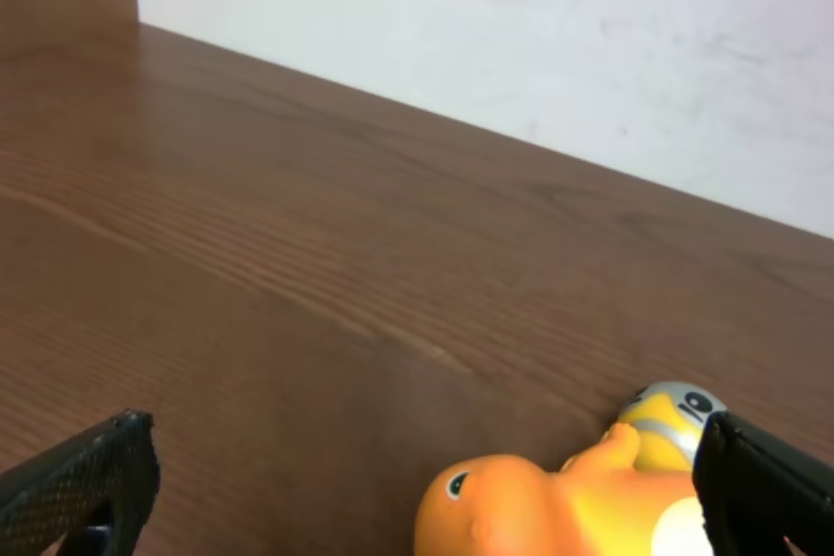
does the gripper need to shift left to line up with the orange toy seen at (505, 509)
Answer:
no
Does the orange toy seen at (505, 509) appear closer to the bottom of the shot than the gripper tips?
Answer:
yes
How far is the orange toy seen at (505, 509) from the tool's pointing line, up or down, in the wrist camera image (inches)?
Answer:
down by 3.8 inches
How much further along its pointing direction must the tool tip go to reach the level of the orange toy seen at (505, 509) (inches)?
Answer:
roughly 2.6 inches
